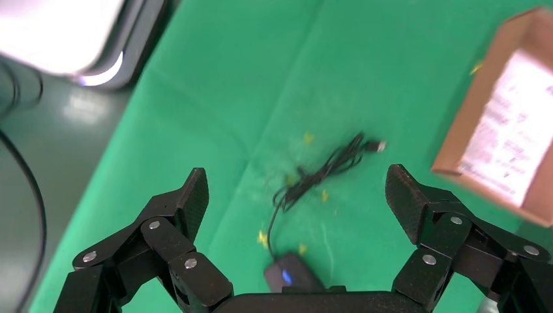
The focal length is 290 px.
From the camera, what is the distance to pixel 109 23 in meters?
0.32

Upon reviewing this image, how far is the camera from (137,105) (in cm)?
33.0

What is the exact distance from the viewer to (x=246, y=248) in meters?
0.37

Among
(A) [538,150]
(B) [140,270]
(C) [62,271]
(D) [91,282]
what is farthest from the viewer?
(A) [538,150]

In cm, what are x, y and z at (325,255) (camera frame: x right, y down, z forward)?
(6.6, 13.3, 39.6)

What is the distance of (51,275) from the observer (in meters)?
0.33

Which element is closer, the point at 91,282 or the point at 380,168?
the point at 91,282

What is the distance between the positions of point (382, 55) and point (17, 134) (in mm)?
462

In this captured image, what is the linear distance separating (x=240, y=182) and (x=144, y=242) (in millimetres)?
263

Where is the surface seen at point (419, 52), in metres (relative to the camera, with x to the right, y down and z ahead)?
(0.195, -0.148, 0.390)

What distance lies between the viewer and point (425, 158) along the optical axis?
407mm

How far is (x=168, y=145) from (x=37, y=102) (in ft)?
0.52

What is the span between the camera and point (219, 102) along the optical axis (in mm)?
348

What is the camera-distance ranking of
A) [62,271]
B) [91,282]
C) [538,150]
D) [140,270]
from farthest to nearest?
[538,150] > [62,271] > [140,270] > [91,282]

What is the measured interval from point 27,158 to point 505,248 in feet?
1.46

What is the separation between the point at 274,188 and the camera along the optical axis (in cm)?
37.2

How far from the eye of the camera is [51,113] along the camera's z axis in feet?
1.09

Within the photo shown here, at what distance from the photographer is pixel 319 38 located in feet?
1.19

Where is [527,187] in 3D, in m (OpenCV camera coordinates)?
(0.384, 0.043, 0.433)

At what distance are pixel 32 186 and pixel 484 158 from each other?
1.983 ft

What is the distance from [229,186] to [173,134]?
0.304 feet

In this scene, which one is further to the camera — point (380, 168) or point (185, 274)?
point (380, 168)
